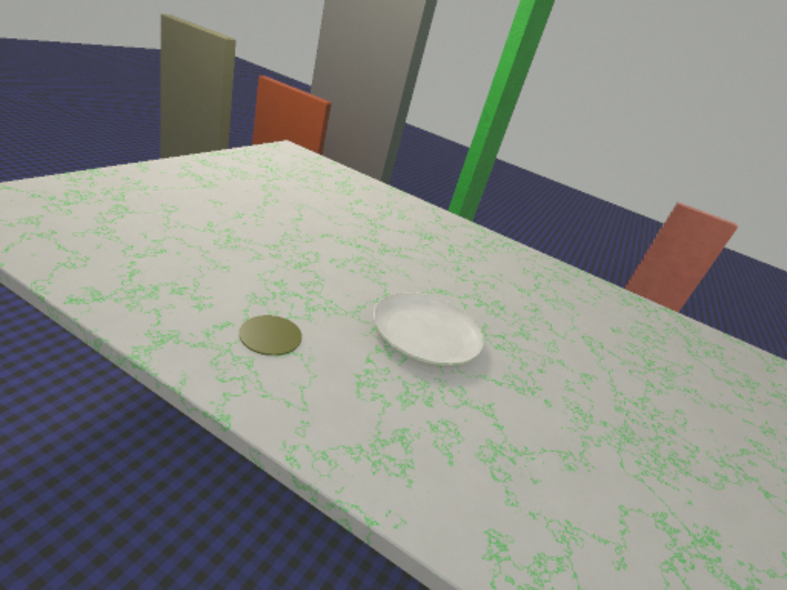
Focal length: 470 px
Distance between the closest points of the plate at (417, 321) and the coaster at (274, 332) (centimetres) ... 12
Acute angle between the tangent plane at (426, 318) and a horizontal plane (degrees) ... 1
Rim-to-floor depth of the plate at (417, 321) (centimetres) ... 2
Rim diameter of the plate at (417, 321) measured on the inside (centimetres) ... 19
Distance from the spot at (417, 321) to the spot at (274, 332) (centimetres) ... 25
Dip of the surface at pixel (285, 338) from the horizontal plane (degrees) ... 0
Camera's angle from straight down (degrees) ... 59
